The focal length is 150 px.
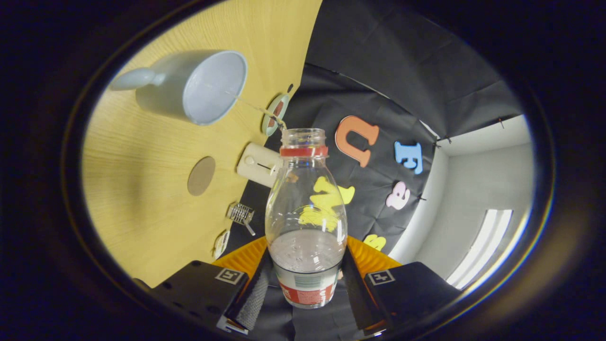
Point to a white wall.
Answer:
[477,189]

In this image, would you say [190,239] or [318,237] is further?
[190,239]

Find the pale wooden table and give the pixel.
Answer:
(142,189)

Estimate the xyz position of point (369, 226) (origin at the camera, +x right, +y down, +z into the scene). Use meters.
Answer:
(0.471, 0.443, 1.070)

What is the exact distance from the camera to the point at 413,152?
1.117 meters

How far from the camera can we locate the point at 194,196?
295mm

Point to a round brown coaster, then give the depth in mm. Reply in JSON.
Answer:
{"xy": [200, 176], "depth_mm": 301}

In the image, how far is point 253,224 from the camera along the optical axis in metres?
0.870

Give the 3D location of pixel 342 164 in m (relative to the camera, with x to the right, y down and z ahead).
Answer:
(0.217, -0.084, 0.964)

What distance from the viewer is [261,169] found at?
0.492m

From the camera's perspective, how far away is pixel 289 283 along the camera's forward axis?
9.5cm

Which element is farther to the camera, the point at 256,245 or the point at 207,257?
the point at 207,257

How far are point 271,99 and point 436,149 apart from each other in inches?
67.06

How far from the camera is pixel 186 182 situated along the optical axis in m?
0.248

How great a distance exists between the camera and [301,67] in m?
0.623

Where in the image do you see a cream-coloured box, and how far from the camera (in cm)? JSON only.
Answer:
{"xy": [255, 164], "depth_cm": 48.8}

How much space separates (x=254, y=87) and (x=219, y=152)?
22.8cm

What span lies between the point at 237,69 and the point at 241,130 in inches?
13.84

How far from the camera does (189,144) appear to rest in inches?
8.44

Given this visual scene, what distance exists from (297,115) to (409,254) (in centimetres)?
194.8

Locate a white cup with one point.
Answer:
[194, 87]

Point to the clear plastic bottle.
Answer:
(305, 212)
